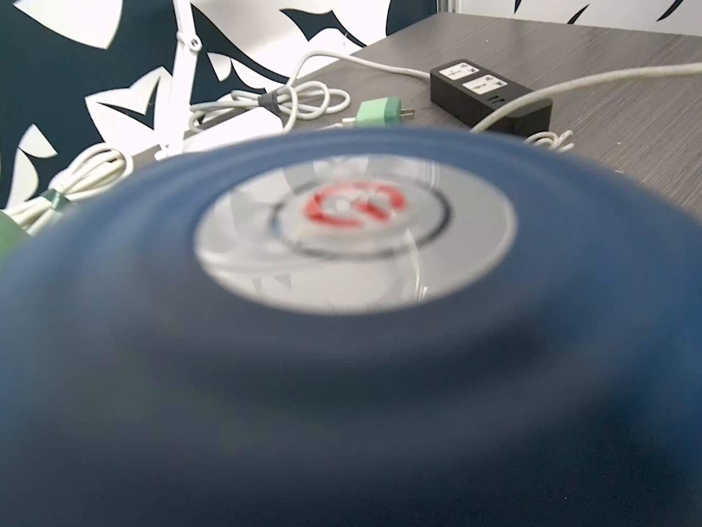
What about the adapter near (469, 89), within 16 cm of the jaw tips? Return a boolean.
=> False
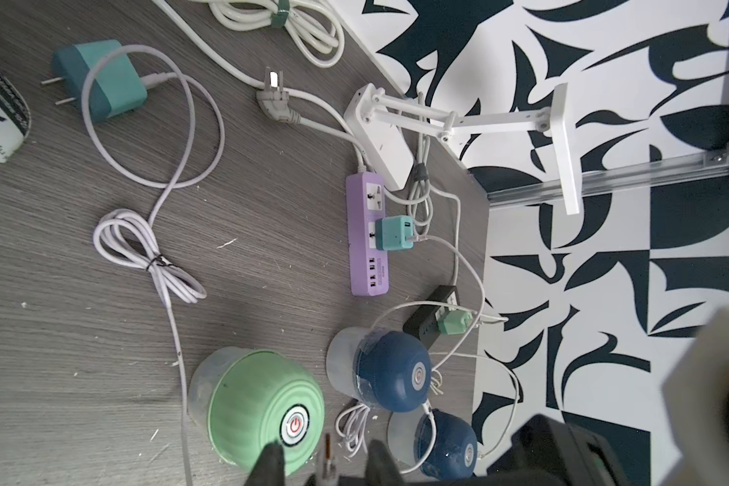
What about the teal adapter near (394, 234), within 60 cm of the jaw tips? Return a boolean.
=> True
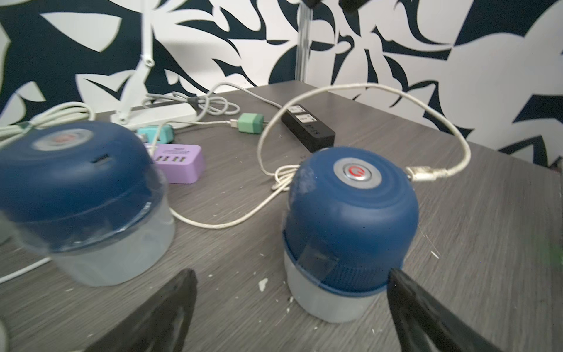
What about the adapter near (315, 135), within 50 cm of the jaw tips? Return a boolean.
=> True
